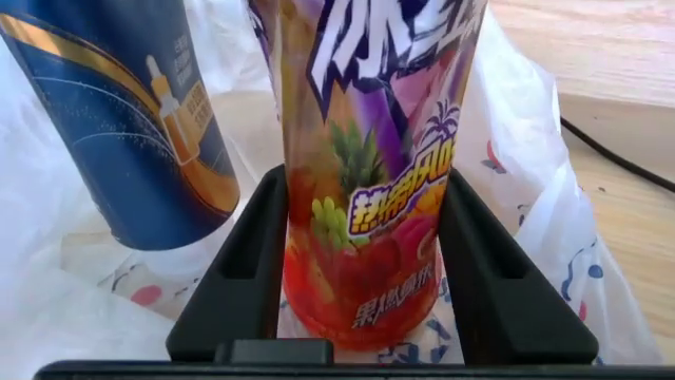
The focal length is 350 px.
What is the distance between the camera and pixel x=622, y=106?
Answer: 292 mm.
